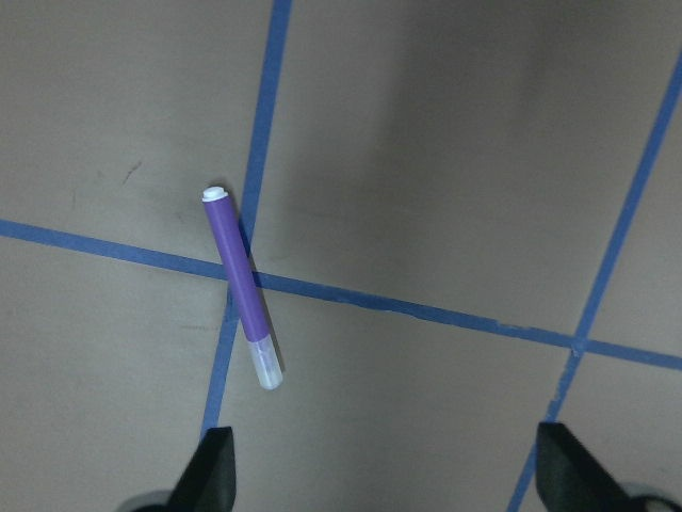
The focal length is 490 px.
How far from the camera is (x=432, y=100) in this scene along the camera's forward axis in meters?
0.288

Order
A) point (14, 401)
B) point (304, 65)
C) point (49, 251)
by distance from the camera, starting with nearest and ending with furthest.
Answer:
point (304, 65) → point (49, 251) → point (14, 401)

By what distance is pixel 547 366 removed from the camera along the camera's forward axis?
350 mm

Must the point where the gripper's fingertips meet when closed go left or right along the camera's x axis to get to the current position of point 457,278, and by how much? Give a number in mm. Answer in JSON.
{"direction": "right", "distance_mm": 62}

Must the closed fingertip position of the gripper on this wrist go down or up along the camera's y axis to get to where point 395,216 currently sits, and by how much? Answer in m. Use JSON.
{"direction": "up", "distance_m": 0.084}

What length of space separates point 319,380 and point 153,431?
0.120m

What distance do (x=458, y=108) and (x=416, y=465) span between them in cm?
25.5

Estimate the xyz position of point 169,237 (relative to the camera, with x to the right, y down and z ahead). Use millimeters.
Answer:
(-106, -13, 301)

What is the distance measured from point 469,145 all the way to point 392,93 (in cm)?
5.6

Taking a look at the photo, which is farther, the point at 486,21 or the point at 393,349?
the point at 393,349

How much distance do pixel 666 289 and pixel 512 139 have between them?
0.157 meters

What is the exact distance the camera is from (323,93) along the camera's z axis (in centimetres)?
28.2

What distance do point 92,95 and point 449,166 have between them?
20.8 cm

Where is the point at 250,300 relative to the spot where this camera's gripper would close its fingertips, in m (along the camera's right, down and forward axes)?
(-0.071, -0.031, 0.149)

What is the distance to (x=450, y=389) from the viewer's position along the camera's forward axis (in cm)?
35.0

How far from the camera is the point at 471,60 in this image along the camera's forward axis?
283 millimetres

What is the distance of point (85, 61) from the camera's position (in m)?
0.268

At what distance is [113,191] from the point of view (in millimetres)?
290

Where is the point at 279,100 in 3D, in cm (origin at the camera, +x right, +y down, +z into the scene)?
(-3.7, -9.0, 28.2)

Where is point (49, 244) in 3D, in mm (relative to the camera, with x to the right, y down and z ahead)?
(-177, -8, 296)

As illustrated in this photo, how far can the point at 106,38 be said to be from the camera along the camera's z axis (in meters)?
0.266

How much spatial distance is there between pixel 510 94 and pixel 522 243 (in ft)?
0.306

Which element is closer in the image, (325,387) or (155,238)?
(155,238)

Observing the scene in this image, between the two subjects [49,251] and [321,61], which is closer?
[321,61]

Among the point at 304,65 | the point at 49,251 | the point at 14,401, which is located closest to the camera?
the point at 304,65

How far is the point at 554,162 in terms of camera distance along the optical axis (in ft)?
1.000

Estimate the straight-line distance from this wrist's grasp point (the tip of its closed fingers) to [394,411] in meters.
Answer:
0.200
